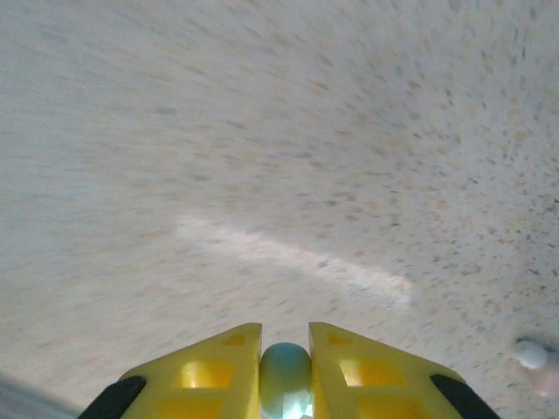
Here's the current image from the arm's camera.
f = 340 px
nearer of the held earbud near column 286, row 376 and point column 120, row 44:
held earbud near column 286, row 376
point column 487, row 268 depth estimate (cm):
15.9
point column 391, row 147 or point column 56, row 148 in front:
point column 391, row 147
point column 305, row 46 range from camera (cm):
14.9
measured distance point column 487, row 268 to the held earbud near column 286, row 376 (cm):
12.7
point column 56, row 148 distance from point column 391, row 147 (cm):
19.0
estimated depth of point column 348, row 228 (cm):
17.1
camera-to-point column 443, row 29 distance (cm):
13.4
